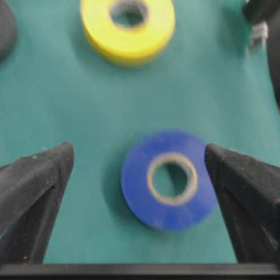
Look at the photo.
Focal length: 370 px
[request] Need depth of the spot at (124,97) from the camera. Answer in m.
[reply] 0.308 m.
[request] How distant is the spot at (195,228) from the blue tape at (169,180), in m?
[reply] 0.041 m.
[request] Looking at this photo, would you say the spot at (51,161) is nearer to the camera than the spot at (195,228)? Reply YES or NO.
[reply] YES.
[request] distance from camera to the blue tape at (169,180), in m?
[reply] 0.293 m.
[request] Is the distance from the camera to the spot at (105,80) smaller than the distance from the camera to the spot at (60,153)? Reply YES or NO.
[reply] NO.
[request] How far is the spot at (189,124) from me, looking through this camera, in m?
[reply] 0.309 m.
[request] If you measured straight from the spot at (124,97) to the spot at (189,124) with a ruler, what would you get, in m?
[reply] 0.058 m.
